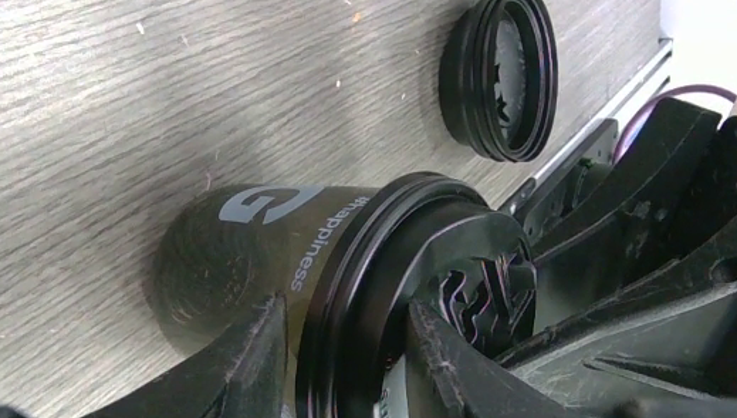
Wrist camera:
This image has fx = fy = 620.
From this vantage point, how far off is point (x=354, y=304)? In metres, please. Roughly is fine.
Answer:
0.14m
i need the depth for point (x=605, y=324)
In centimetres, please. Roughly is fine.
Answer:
17cm
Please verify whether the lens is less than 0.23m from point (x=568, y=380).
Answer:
yes
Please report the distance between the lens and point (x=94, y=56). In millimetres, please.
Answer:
176mm
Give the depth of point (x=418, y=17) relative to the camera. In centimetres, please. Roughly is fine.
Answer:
30cm
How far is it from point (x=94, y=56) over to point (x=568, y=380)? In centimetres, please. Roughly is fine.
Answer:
17cm
